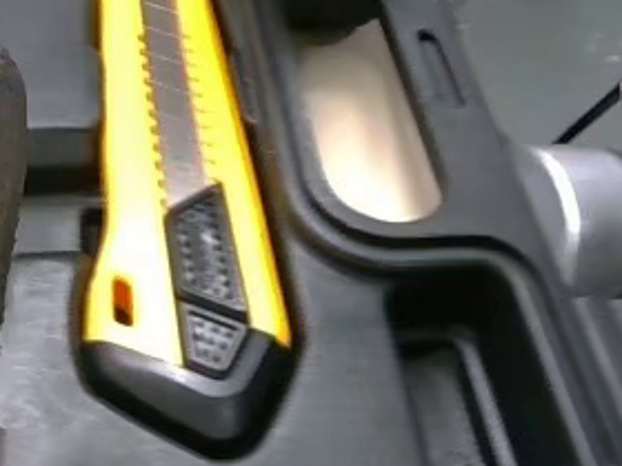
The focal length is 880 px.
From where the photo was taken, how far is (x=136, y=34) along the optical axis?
202 millimetres

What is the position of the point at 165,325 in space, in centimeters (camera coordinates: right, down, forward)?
(-2.6, 1.6, 15.8)

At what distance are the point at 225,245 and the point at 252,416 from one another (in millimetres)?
33

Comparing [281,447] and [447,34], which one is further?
[447,34]

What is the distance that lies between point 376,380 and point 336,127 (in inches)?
2.96

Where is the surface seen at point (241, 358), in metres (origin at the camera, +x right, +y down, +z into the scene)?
(-0.012, 0.022, 0.156)

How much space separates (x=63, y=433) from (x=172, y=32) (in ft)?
0.330

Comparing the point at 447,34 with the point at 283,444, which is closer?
the point at 283,444

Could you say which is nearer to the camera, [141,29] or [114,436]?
[114,436]

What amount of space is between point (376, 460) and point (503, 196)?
6.0cm

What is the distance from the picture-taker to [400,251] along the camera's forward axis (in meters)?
0.171

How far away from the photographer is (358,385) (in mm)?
160

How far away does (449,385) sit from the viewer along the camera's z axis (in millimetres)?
182

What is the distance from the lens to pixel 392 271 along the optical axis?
17.0cm

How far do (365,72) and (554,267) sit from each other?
0.254 ft

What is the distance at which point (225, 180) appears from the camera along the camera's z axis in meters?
0.180

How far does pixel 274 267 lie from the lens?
17.3 cm

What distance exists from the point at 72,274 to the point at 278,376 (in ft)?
0.142

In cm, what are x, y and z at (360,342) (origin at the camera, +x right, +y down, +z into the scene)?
(0.9, 2.0, 16.4)

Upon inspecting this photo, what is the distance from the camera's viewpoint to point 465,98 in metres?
0.195

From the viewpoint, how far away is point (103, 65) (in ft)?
0.644
